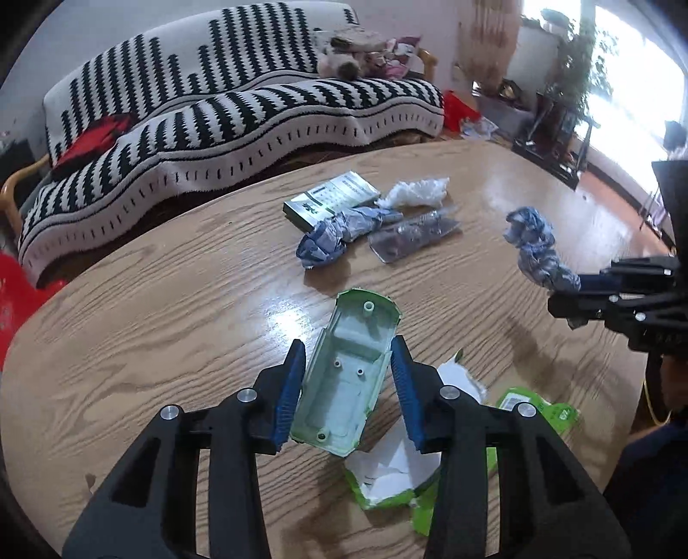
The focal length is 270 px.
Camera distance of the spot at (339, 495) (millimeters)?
123
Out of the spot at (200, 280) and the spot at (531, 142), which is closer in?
spot at (200, 280)
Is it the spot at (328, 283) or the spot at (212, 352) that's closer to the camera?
spot at (212, 352)
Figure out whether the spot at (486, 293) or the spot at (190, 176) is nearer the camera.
spot at (486, 293)
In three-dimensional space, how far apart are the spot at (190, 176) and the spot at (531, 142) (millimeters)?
1782
